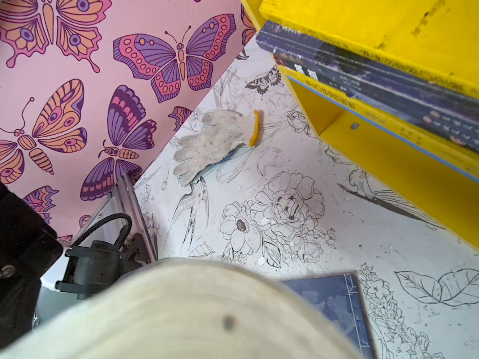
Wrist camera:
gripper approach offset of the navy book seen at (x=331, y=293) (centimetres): 15
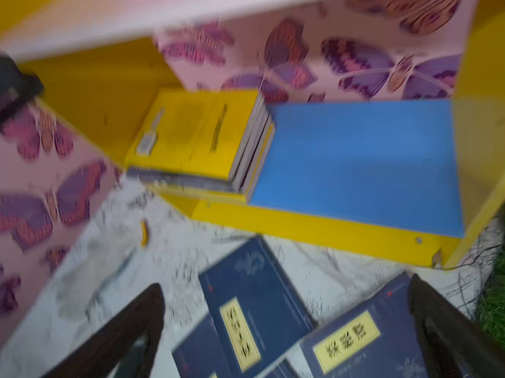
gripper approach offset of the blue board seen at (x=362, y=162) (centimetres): 26
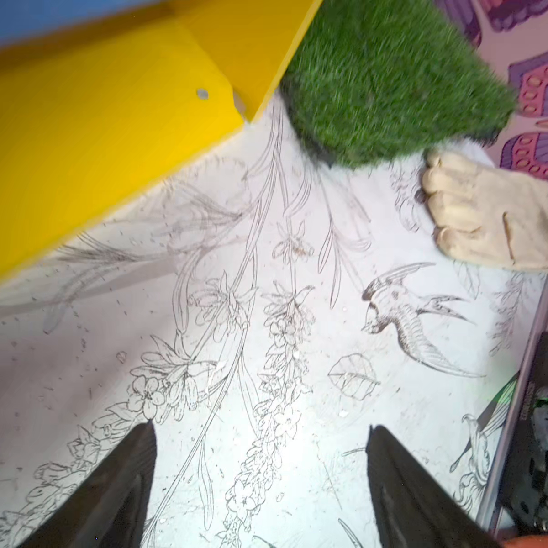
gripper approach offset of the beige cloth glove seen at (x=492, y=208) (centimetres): 31
